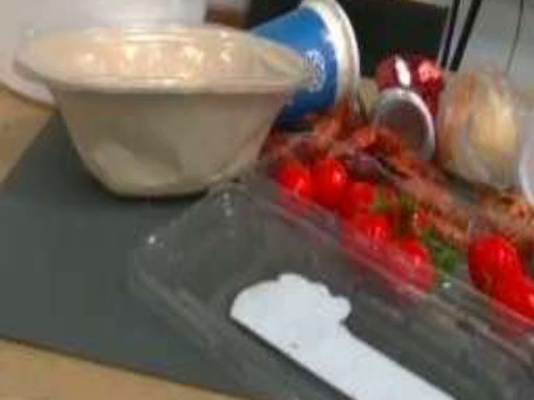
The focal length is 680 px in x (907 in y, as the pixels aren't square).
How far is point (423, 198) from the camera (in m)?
0.468
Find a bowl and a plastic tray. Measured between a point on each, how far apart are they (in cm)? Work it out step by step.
Bowl: at (170, 108), depth ≈ 40.0 cm
Plastic tray: at (240, 236), depth ≈ 40.2 cm
Offset in the image plane ≈ 7.0 cm
Depth offset = 40.2 - 40.0 = 0.2 cm
Straight-line distance = sqrt(offset in the image plane^2 + depth offset^2) = sqrt(7.0^2 + 0.2^2) = 7.0 cm
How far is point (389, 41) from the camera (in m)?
0.766
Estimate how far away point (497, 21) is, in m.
2.925
